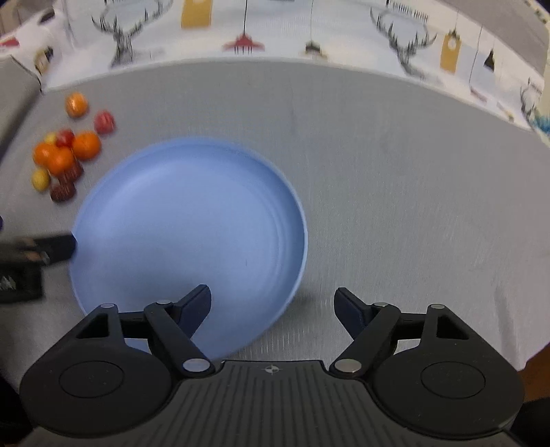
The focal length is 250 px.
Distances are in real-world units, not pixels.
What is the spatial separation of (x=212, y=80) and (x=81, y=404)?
438 millimetres

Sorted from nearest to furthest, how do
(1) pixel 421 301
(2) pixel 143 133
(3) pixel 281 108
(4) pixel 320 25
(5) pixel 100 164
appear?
1. (1) pixel 421 301
2. (5) pixel 100 164
3. (2) pixel 143 133
4. (3) pixel 281 108
5. (4) pixel 320 25

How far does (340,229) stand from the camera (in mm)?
266

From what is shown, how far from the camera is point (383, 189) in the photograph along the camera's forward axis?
0.30 m

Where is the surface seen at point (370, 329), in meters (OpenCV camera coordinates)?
(0.031, 0.032, 0.074)

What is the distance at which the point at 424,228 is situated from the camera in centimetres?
28.0

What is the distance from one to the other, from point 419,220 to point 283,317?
20.6cm

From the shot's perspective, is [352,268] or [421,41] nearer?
[352,268]

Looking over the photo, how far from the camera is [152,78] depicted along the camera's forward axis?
0.36m

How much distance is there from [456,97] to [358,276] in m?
0.52

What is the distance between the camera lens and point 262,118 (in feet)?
1.09

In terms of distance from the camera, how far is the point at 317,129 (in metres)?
0.33

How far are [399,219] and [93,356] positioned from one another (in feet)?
1.01

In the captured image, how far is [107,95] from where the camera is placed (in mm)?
338

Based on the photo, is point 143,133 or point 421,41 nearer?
point 143,133

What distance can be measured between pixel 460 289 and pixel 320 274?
184mm

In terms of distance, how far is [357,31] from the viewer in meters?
0.37

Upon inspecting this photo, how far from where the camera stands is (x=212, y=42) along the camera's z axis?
0.40 m

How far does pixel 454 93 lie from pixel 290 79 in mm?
387

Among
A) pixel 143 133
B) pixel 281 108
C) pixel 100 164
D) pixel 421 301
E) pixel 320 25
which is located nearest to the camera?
pixel 421 301

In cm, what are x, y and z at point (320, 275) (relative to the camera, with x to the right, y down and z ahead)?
(4.7, 4.3, 24.0)

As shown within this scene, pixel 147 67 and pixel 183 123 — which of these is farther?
pixel 147 67

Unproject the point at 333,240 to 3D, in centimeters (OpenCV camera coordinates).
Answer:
(6.3, 1.2, 25.9)
